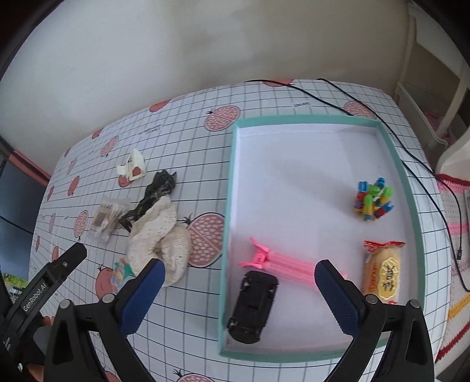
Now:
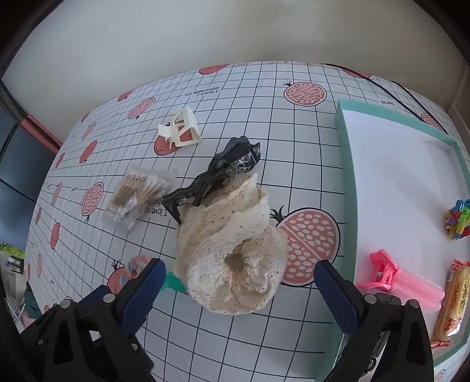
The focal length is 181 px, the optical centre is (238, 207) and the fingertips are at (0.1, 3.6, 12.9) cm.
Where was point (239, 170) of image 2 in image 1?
[162, 194]
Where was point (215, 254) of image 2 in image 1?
[139, 248]
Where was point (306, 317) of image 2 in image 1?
[210, 290]
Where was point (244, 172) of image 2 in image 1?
[166, 194]
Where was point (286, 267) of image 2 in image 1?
[191, 254]
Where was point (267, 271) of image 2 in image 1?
[172, 256]
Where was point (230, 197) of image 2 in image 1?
[147, 214]
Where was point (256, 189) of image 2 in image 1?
[164, 206]
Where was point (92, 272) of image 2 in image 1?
[86, 277]
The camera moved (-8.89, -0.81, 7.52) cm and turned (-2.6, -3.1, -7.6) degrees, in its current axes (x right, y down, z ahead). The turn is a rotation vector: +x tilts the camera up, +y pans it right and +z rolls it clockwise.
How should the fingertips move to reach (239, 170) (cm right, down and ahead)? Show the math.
Same point in image 1: (162, 194)
Lens distortion: too large to triangulate
Depth ≈ 15.7 cm
Right of the camera = (x − centre x) × depth ÷ focal length = (239 − 238) × 15.7 ÷ 181 = 0.1 cm
Down from the camera = (y − centre y) × depth ÷ focal length = (170 − 207) × 15.7 ÷ 181 = -3.2 cm
From the fingertips = (right, down, depth) − fingertips = (0.1, -3.2, 15.7) − (0.1, 3.6, 12.9) = (0.0, -6.8, 2.8) cm
Is that point where the fingertips would close? no
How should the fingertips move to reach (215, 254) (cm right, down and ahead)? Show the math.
Same point in image 1: (139, 248)
Lens distortion: too large to triangulate
Depth ≈ 11.6 cm
Right of the camera = (x − centre x) × depth ÷ focal length = (215 − 238) × 11.6 ÷ 181 = -1.5 cm
Down from the camera = (y − centre y) × depth ÷ focal length = (254 − 207) × 11.6 ÷ 181 = 3.0 cm
From the fingertips = (right, down, depth) − fingertips = (-1.5, 3.0, 11.6) − (0.1, 3.6, 12.9) = (-1.6, -0.6, -1.3) cm
Is that point where the fingertips would close? yes
